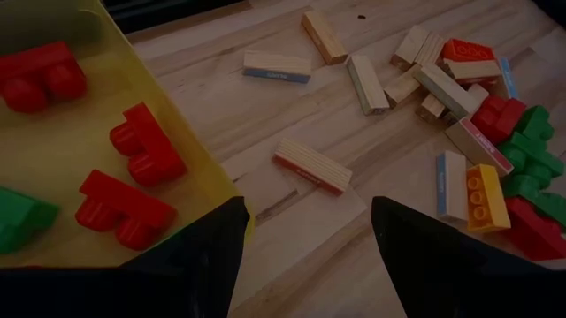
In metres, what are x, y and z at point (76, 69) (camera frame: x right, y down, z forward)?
(-0.185, -0.082, 0.251)

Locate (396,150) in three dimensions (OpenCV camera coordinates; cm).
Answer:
(12.4, -1.2, 31.7)

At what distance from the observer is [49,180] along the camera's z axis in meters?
0.23

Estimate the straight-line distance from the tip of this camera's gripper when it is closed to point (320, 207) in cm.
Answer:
16.5

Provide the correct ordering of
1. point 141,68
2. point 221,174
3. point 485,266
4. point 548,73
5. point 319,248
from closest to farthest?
point 485,266
point 221,174
point 141,68
point 319,248
point 548,73

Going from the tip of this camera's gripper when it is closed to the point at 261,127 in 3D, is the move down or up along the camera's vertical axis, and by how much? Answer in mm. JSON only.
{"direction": "up", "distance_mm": 54}

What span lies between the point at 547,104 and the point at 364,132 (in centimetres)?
30.3

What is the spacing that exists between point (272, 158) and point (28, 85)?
8.42 inches

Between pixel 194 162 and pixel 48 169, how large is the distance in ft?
0.39

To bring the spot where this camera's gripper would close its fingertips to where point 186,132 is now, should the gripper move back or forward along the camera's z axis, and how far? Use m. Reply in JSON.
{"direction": "forward", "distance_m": 0.113}

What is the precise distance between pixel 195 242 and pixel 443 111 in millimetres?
362

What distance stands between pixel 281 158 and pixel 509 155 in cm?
25.6

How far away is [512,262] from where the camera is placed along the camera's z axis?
0.06 m

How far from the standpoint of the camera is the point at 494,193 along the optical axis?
11.06 inches

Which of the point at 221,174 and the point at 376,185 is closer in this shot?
the point at 221,174

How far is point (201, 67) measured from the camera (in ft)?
1.01

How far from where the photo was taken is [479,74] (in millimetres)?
351

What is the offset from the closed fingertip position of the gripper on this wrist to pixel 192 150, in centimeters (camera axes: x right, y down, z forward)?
(-8.7, -2.8, 12.8)

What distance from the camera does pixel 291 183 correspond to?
0.28m

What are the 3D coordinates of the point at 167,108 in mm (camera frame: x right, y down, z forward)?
(-93, -42, 227)

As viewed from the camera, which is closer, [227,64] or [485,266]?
[485,266]

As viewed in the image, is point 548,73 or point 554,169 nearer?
point 554,169

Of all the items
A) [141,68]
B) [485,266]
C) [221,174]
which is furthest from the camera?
[141,68]

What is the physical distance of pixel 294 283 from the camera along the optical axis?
0.24 m

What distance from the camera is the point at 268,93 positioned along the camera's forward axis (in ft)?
1.02

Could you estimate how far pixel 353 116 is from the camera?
0.32 m

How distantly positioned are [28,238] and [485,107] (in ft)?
1.54
